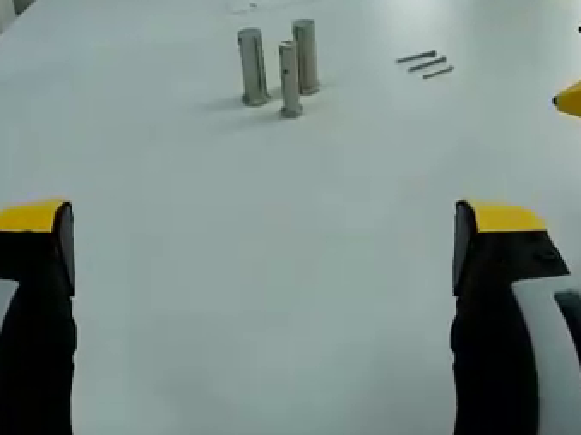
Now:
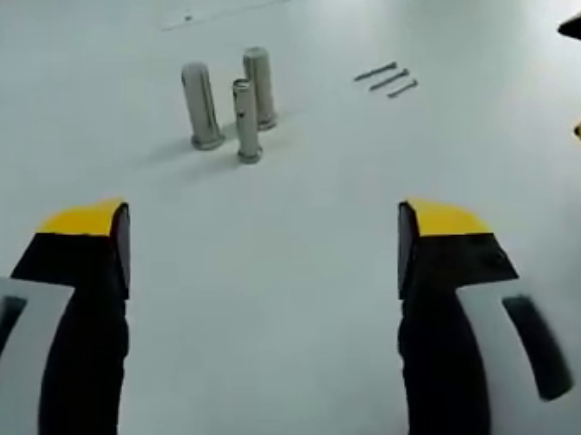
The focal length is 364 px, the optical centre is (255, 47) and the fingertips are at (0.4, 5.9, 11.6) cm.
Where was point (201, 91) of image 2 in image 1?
[254, 53]
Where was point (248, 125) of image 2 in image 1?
[290, 83]
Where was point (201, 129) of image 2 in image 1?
[251, 88]
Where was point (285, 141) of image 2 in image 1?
[326, 104]
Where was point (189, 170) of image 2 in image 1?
[237, 122]
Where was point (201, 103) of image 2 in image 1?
[253, 64]
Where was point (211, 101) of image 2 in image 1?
[262, 64]
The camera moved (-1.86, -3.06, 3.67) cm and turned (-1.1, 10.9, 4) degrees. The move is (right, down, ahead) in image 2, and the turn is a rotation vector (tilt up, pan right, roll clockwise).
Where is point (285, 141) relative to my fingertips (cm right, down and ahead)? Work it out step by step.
In image 1: (326, 104)
Lens distortion: small
With the camera's turn undone = (326, 104) rotated by (1.1, -10.9, -4) degrees = (259, 93)
Disparity in y = 93 - 141 = -48 px
Pixels from centre = 93 - 47 = 46 px
Depth = (focal length * move down - pixels from centre * move ahead) / disparity = (364 * (-3.06) - 46 * 3.67) / (-48) = (-1113.84 - 168.82) / (-48) = -1282.66 / (-48) = 26.7 cm
Right of the camera = (x - centre x) * depth / focal length = (285 - 255) * 26.7 / 364 = 2.2 cm
Down from the camera = (y - centre y) * depth / focal length = (141 - 47) * 26.7 / 364 = 6.9 cm
Offset = (right, down, depth) - fingertips = (2.2, 6.9, 26.7) - (0.4, 5.9, 11.6) = (1.8, 1.0, 15.1) cm
Would the fingertips close on that exact spot? no
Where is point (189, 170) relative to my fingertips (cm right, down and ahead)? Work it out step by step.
In image 1: (237, 122)
Lens distortion: too large to triangulate
Estimated depth ≈ 24.7 cm
Right of the camera ≈ -4.8 cm
Down from the camera ≈ 8.8 cm
Offset = (right, down, depth) - fingertips = (-4.8, 8.8, 24.7) - (0.4, 5.9, 11.6) = (-5.2, 2.9, 13.1) cm
Would the fingertips close on that exact spot? no
